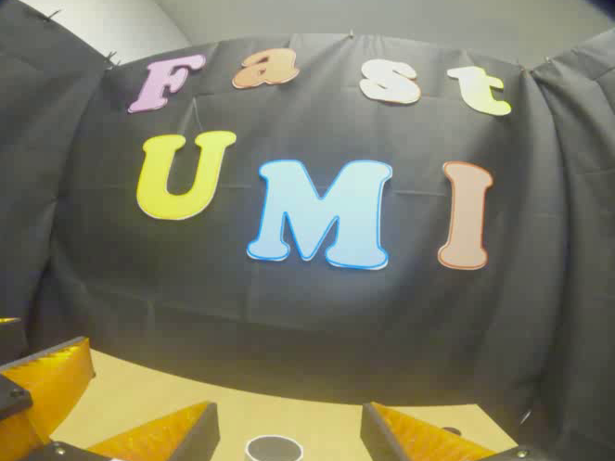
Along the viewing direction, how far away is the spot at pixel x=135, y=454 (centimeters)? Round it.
Roughly 6 cm.

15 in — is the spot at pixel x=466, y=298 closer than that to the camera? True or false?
False.

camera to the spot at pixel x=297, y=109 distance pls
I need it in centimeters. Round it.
Roughly 85 cm.

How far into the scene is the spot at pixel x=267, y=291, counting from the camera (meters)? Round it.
Roughly 0.72 m.

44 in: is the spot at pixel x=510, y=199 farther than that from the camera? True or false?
False.

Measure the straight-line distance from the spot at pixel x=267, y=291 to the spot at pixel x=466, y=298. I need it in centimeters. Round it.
Roughly 50 cm.

